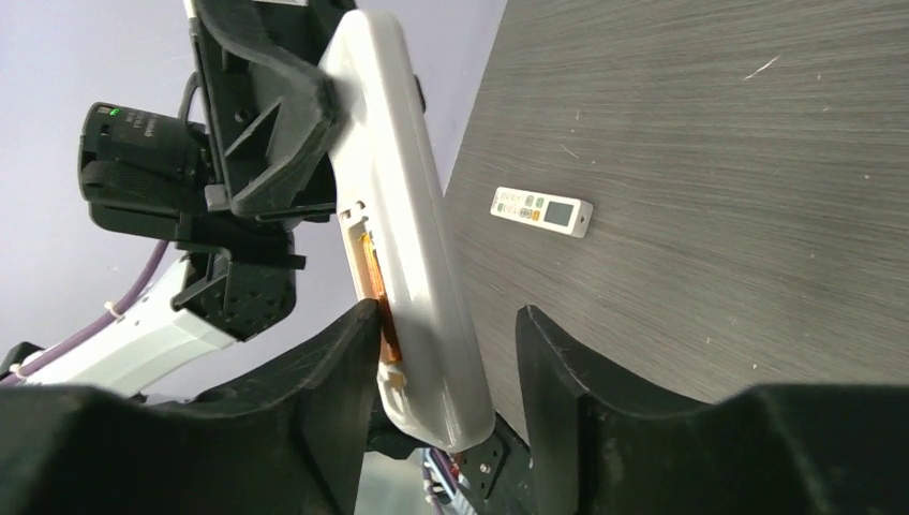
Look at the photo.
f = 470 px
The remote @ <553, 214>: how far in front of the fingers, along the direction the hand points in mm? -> 253 millimetres or so.
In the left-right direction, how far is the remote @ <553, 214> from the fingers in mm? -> Should be 100 millimetres to the right.
